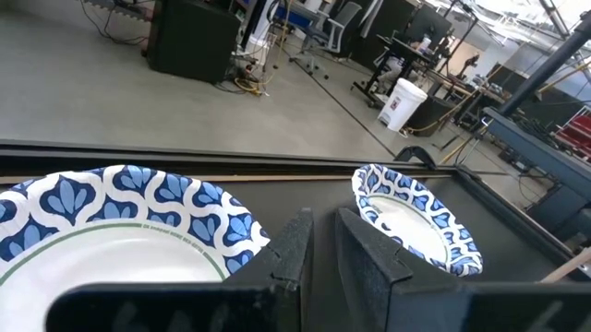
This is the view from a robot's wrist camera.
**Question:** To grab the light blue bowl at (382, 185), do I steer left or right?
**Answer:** right

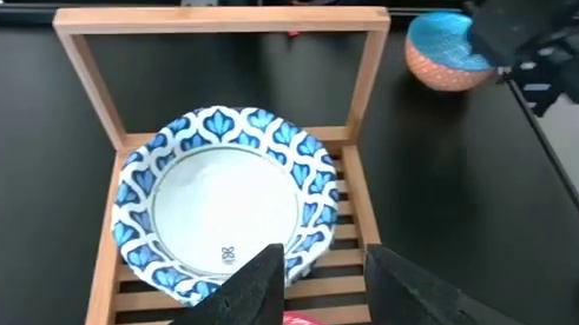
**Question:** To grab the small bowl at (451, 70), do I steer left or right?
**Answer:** right

